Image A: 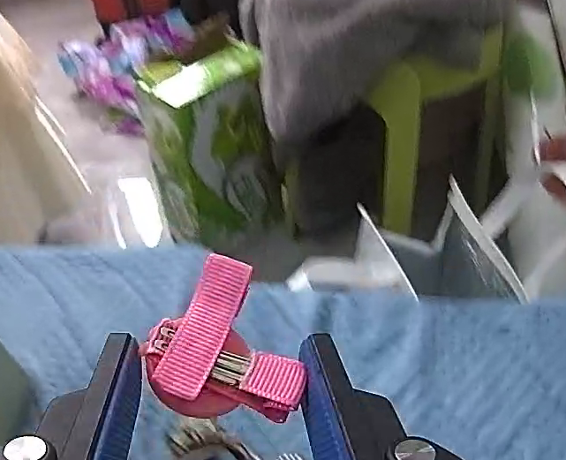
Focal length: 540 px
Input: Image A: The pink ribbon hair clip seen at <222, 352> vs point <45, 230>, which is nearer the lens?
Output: The pink ribbon hair clip seen at <222, 352> is closest.
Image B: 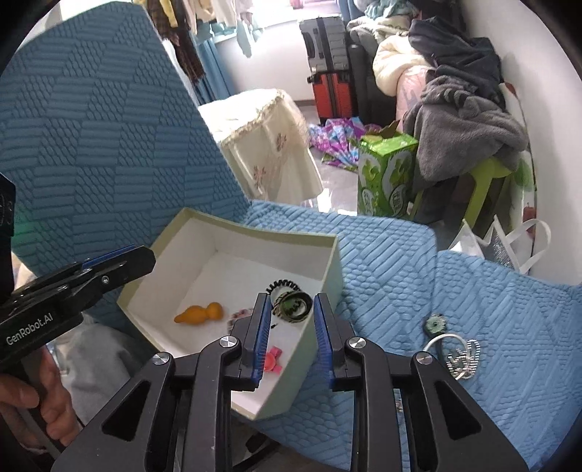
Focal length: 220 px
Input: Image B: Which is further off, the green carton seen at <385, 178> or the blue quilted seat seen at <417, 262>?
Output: My answer is the green carton.
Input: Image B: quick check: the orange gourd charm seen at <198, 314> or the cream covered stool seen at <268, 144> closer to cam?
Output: The orange gourd charm is nearer.
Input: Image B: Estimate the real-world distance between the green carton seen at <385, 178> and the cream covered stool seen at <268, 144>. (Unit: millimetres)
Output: roughly 366 millimeters
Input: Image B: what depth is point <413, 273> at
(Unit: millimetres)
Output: The camera is 274 millimeters from point <413, 273>.
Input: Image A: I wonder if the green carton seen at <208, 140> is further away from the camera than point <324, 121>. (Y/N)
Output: Y
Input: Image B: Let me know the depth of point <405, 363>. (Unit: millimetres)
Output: Roughly 64 millimeters.
